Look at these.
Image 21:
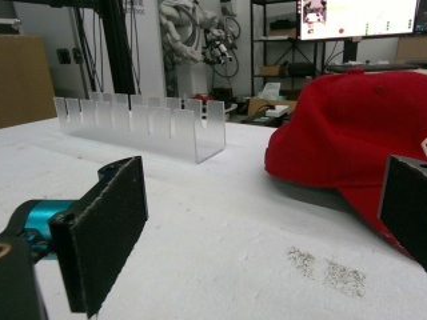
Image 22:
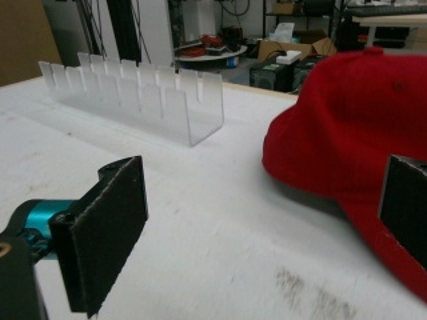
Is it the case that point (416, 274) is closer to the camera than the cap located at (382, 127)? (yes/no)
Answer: yes
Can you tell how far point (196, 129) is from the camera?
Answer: From where the picture was taken, point (196, 129) is about 0.358m away.
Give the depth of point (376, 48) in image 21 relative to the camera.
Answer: The distance between the lens and point (376, 48) in image 21 is 2.630m.
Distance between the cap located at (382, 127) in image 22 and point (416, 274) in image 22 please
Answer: Point (416, 274) in image 22 lies at a distance from the cap located at (382, 127) in image 22 of about 0.100m.
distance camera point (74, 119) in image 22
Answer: The image puts point (74, 119) in image 22 at a depth of 0.423m.
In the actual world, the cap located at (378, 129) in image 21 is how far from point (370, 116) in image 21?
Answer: The real-world distance between the cap located at (378, 129) in image 21 and point (370, 116) in image 21 is approximately 0.013m.
